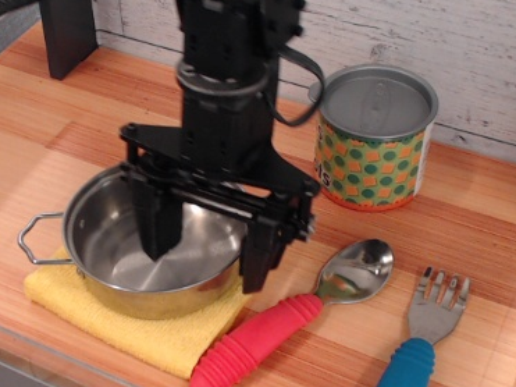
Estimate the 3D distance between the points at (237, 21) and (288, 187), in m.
0.080
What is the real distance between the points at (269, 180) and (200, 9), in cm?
8.3
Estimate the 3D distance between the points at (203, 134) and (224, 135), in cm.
1.1
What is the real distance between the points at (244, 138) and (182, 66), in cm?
4.2
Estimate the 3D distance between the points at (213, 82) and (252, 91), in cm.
1.7
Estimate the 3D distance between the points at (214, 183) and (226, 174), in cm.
2.6
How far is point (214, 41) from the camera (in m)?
0.348
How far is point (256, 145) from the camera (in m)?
0.398
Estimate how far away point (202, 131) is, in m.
0.377
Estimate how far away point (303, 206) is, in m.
0.384
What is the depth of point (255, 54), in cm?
35.7
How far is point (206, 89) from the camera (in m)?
0.353
